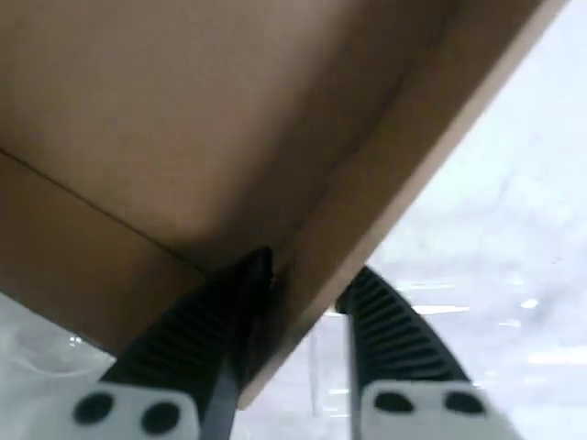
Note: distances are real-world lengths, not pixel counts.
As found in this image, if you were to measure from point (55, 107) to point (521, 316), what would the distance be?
18.1 centimetres

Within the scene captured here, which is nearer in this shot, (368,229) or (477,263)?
(368,229)

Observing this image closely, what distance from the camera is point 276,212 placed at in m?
0.146

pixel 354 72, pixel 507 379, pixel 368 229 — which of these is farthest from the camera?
pixel 507 379

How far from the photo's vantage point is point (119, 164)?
143mm

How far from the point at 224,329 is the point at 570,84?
13.3 centimetres

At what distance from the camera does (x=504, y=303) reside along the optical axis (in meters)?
0.156

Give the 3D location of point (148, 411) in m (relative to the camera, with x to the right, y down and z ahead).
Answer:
(-0.028, 0.034, 0.074)

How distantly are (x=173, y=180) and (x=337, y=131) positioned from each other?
5.9cm

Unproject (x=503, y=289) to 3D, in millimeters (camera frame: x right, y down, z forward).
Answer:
(75, 26, 154)

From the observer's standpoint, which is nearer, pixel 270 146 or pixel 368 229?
pixel 368 229

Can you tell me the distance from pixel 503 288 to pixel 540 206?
0.032 m

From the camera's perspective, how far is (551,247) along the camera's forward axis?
150mm

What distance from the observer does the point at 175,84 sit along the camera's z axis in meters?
0.132

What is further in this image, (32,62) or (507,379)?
(507,379)

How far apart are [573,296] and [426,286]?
5.6cm

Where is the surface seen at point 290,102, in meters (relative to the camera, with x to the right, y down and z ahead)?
(-0.004, -0.038, 0.132)

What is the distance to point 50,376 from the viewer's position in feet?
0.531

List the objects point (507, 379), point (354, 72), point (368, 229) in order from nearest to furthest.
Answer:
1. point (368, 229)
2. point (354, 72)
3. point (507, 379)

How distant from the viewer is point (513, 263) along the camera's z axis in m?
0.151

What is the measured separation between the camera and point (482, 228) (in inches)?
5.80

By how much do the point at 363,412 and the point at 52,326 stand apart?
0.434 feet

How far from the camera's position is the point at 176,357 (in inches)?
3.58
